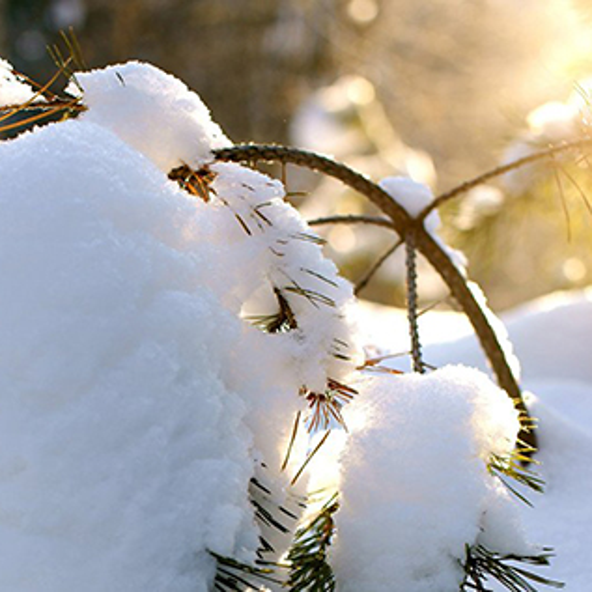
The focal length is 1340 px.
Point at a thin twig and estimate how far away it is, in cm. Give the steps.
Position in the image: (413, 303)
Edge pixels: (408, 234), (417, 372)
Apparent span = √((417 - 408)² + (372 - 234)²) = 138 px
Actual span ≈ 9.0 cm
Distance from the camera = focal length × actual span / apparent span = 1340 × 9.0 / 138 = 87.4 cm
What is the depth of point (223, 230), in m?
0.733
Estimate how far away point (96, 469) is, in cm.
64.2
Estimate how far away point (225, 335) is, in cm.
67.8
